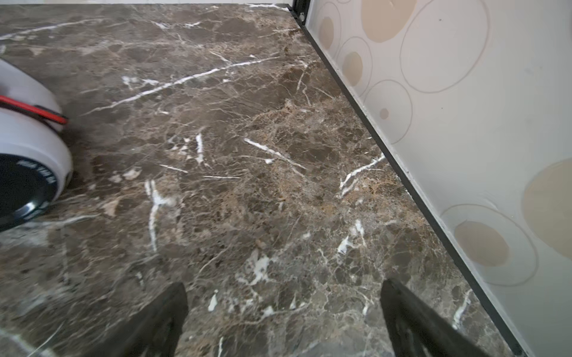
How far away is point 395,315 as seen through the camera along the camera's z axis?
8.3 cm

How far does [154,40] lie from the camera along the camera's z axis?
0.30 meters

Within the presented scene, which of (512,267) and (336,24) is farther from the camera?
(336,24)

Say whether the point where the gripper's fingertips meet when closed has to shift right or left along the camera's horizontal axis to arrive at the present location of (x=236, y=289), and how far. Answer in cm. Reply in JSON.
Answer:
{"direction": "left", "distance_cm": 4.2}

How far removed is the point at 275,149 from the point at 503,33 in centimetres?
25.8

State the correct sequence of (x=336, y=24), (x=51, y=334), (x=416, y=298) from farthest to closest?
(x=336, y=24), (x=51, y=334), (x=416, y=298)

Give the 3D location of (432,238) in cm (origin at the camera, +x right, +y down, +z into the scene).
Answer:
(17.1, 6.9, 23.4)

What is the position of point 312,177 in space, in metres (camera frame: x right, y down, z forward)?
(0.032, 0.002, 0.243)

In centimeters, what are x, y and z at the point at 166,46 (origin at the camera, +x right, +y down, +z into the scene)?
(-17.9, -18.2, 30.1)

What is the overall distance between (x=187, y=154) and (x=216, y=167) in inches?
1.42

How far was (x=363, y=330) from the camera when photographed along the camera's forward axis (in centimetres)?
18.2

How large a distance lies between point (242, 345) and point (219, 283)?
0.05 m

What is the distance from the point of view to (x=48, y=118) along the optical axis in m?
0.16

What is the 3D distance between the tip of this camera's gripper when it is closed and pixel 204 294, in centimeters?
11.4

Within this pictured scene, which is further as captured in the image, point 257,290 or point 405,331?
point 257,290

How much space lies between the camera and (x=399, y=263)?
0.21 m

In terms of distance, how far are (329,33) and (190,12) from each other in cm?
26.9

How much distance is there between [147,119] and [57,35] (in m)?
0.19

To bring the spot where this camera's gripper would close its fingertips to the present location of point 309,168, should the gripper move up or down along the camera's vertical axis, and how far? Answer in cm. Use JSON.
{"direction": "up", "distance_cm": 5.9}

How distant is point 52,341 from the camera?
145 mm

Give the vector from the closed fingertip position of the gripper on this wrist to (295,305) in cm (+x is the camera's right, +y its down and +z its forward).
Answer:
(1.0, 5.9, 8.6)

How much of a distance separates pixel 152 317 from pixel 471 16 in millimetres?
359

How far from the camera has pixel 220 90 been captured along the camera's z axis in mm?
281

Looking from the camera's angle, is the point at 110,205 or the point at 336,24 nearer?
the point at 110,205

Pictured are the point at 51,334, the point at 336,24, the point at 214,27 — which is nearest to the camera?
the point at 51,334

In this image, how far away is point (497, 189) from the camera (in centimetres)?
23.6

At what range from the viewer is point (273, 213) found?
0.705 feet
